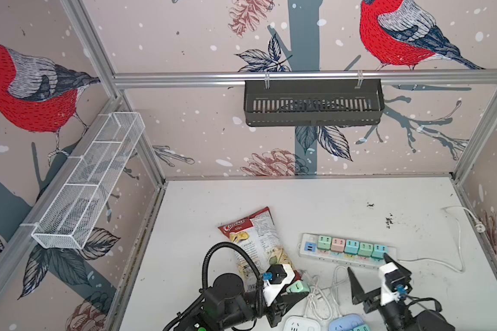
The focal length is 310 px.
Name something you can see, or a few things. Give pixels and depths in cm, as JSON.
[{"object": "small white power strip", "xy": [334, 205], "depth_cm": 113.3}, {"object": "white power strip cord", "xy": [481, 227], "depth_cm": 110.4}, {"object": "black hanging wire basket", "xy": [268, 103], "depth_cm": 95.6}]
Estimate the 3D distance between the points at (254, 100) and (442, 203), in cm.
76.7
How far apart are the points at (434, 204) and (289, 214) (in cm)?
53.3
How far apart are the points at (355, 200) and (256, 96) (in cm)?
50.8
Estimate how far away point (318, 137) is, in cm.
115.5
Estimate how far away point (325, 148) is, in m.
1.192
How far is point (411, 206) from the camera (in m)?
1.134
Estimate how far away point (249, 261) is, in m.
0.603
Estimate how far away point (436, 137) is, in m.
1.144
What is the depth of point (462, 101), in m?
1.035
